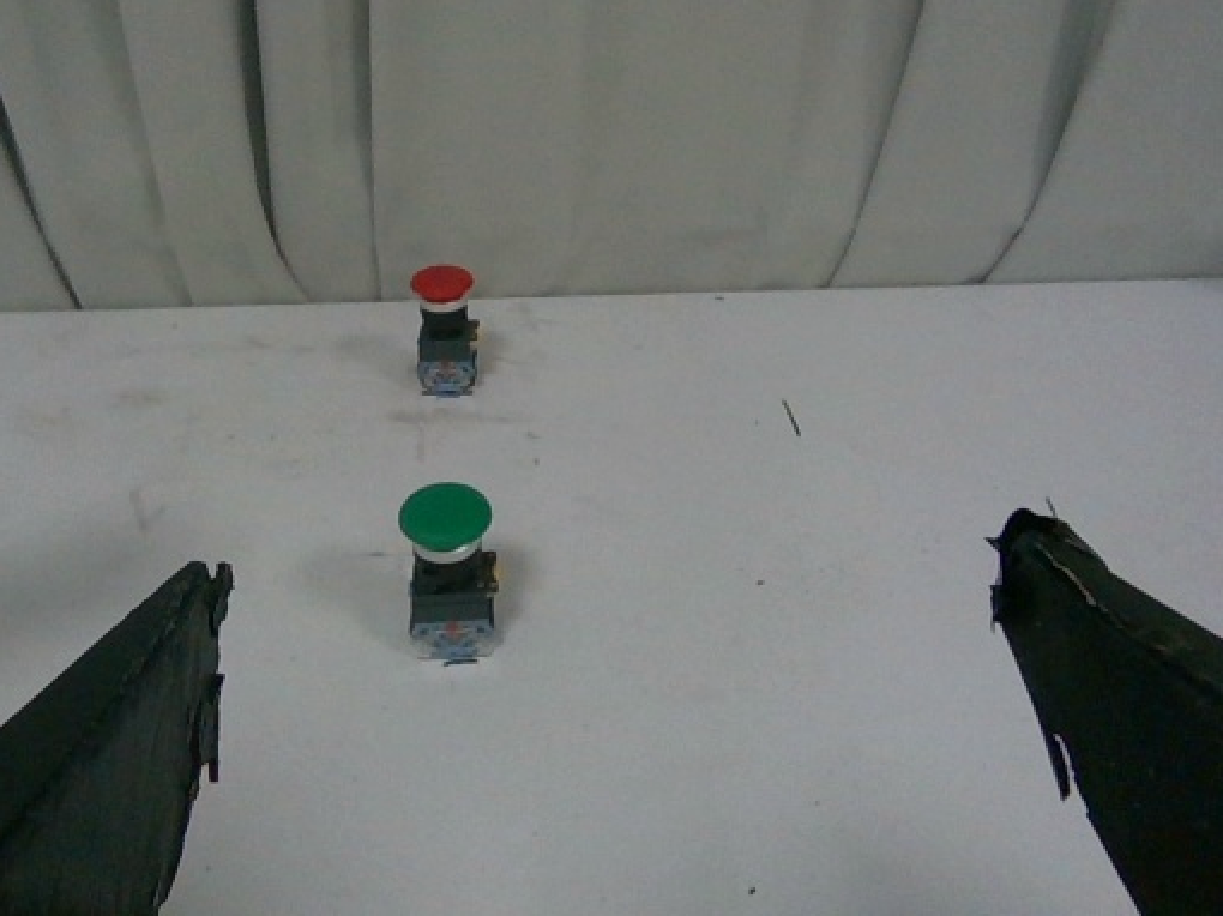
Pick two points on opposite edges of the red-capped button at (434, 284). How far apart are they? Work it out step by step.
Physical size ≈ 3.6 cm
Edge pixels: (411, 284), (471, 284)
Apparent size = 471 - 411 = 60 px
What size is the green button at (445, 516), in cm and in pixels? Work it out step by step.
Physical size ≈ 3.7 cm
Edge pixels: (399, 516), (490, 516)
Apparent size = 490 - 399 = 91 px
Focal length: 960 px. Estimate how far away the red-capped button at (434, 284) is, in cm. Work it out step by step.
Distance = focal length · physical size / apparent size = 960 · 3.6 / 60 = 57.6 cm
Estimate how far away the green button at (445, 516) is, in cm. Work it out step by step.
Distance = focal length · physical size / apparent size = 960 · 3.7 / 91 = 39.0 cm
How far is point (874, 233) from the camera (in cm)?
66.6
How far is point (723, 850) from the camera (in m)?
0.343
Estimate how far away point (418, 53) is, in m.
0.587
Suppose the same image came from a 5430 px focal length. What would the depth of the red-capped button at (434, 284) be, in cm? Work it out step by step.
Distance = focal length · physical size / apparent size = 5430 · 3.6 / 60 = 325.8 cm
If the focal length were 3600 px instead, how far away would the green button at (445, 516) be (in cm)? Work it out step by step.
Distance = focal length · physical size / apparent size = 3600 · 3.7 / 91 = 146.4 cm
